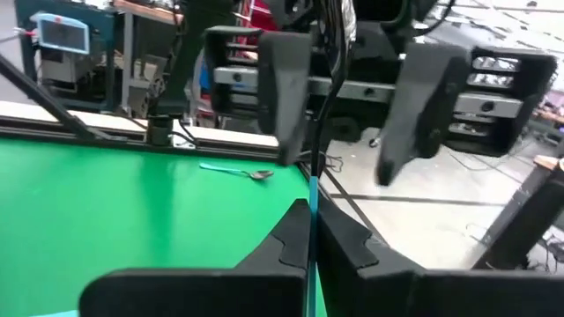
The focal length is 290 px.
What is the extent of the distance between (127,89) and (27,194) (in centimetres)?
232.1

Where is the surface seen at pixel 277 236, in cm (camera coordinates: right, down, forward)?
(-0.2, 2.0, 7.4)

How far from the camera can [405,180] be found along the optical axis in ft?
10.72

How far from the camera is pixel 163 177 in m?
0.59

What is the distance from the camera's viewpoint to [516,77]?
0.476 ft

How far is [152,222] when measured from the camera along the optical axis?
0.47m

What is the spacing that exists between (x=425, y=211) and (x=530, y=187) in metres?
0.82

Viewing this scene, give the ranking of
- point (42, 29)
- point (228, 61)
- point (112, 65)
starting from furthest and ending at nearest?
point (112, 65), point (42, 29), point (228, 61)

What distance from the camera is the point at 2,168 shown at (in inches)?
18.85

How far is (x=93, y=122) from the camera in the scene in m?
0.67

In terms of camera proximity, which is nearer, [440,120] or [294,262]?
[294,262]

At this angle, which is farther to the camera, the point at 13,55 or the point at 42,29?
the point at 13,55

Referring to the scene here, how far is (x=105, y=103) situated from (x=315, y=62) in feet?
9.32

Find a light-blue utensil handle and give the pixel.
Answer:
[310,198]

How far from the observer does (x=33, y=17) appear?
76.37 inches

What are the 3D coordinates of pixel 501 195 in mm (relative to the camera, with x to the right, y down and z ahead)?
(2804, 458, 3634)

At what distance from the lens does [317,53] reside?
16.7cm

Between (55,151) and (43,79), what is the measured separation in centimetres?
231.3
